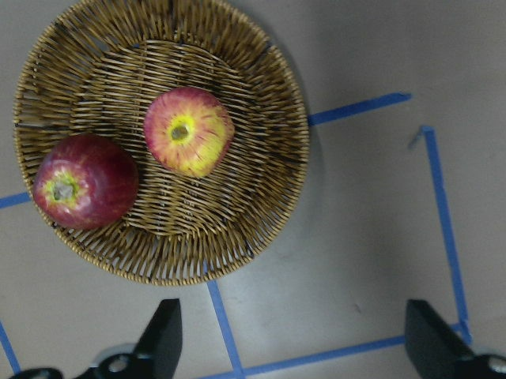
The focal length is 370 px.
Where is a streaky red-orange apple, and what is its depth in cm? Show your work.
Pixel: (188, 126)
Opposite edges: (150, 105), (224, 154)
Span in the image = sqrt((224 - 150)**2 + (154 - 105)**2) = 89 px
True span ~ 6.9 cm
Distance = focal length * true span / span in the image = 370 * 6.9 / 89 = 28.7 cm
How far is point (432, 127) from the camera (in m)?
0.34
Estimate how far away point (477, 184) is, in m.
0.35
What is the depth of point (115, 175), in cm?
30.8
